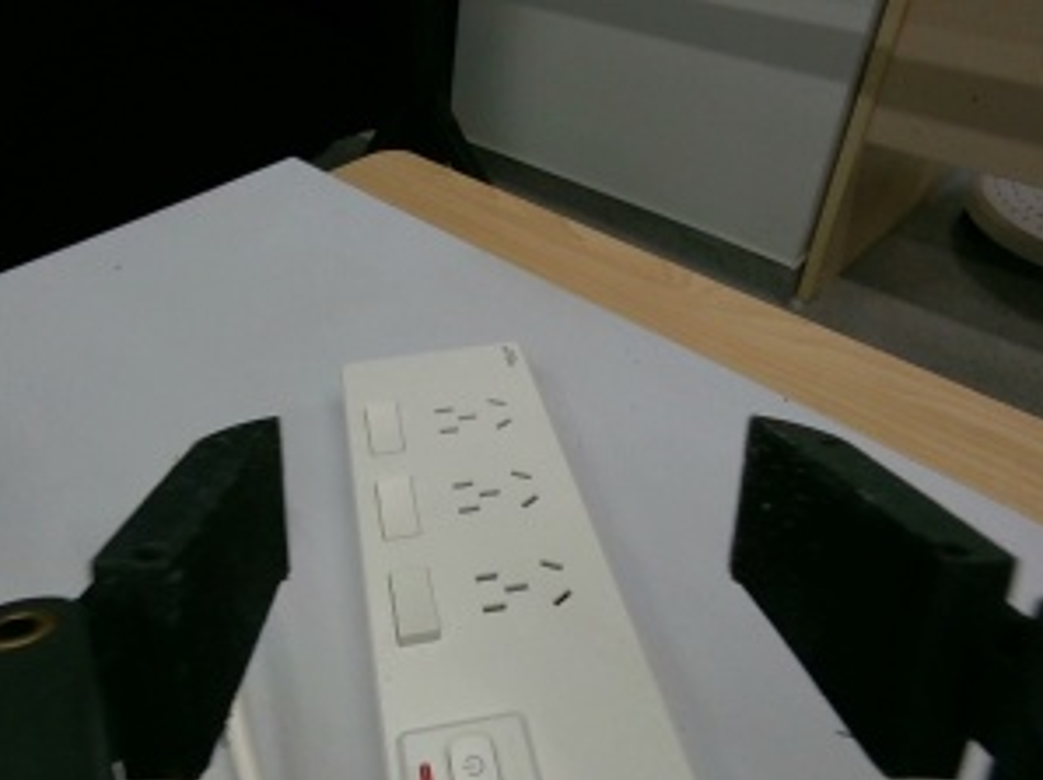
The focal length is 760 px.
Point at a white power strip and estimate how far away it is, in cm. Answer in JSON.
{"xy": [526, 729], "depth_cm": 22.3}
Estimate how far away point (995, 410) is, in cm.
38.0
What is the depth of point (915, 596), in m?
0.072
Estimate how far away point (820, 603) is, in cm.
8.7
